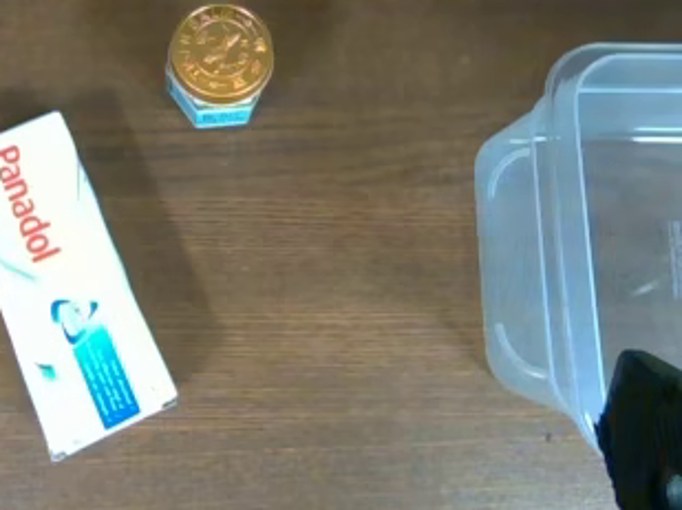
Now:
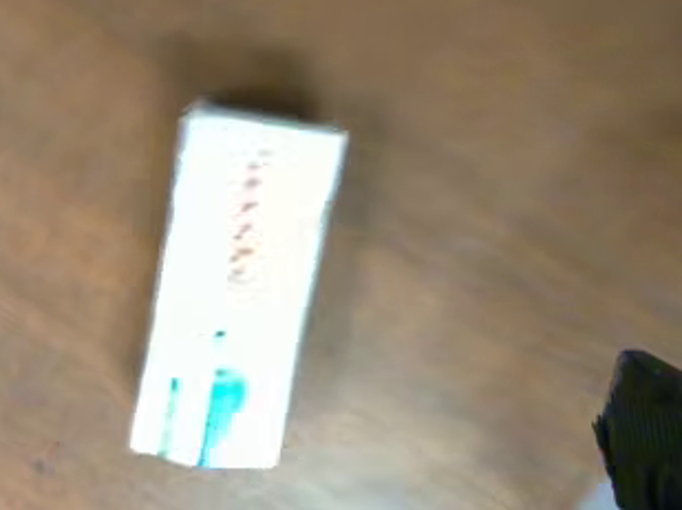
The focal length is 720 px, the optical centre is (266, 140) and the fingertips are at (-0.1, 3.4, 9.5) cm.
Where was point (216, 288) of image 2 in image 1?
[33, 273]
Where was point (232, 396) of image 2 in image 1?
[98, 350]
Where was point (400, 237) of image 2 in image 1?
[181, 171]
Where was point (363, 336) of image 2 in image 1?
[209, 265]
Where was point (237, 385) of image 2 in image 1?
[95, 338]
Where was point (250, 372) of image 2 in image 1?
[100, 322]
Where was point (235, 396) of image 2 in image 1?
[100, 349]
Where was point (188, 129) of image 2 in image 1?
out of view
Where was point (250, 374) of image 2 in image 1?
[102, 324]
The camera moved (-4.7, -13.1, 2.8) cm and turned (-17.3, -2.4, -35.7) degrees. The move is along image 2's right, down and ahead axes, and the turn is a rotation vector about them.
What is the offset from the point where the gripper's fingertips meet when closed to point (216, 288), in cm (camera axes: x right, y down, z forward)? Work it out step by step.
Match in image 1: (33, 273)
Lens distortion: small
With the camera's turn undone = (33, 273) rotated by (17.3, 2.4, 35.7) degrees = (93, -86)
Shift in y = -86 − 288 = -374 px
Pixels from centre = -86 − 140 = -226 px
Depth = (focal length × move down − pixels from centre × move ahead) ÷ shift = (720 × (-13.1) − (-226) × 2.8) ÷ (-374) = (-9432 − (-632.8)) ÷ (-374) = -8799.2 ÷ (-374) = 23.5 cm
Right of the camera = (x − centre x) × depth ÷ focal length = (216 − 266) × 23.5 ÷ 720 = -1.6 cm
Down from the camera = (y − centre y) × depth ÷ focal length = (288 − 140) × 23.5 ÷ 720 = 4.8 cm
From the fingertips = (right, down, depth) − fingertips = (-1.6, 4.8, 23.5) − (-0.1, 3.4, 9.5) = (-1.5, 1.4, 14.0) cm
Between the fingers? no
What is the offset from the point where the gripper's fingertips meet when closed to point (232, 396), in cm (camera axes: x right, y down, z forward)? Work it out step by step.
Match in image 1: (98, 350)
Lens distortion: small
With the camera's turn undone = (98, 350) rotated by (17.3, 2.4, 35.7) degrees = (107, 16)
Shift in y = 16 − 396 = -380 px
Pixels from centre = 16 − 140 = -124 px
Depth = (focal length × move down − pixels from centre × move ahead) ÷ shift = (720 × (-13.1) − (-124) × 2.8) ÷ (-380) = (-9432 − (-347.2)) ÷ (-380) = -9084.8 ÷ (-380) = 23.9 cm
Right of the camera = (x − centre x) × depth ÷ focal length = (232 − 266) × 23.9 ÷ 720 = -1.1 cm
Down from the camera = (y − centre y) × depth ÷ focal length = (396 − 140) × 23.9 ÷ 720 = 8.5 cm
From the fingertips = (right, down, depth) − fingertips = (-1.1, 8.5, 23.9) − (-0.1, 3.4, 9.5) = (-1.0, 5.1, 14.4) cm
Between the fingers? no
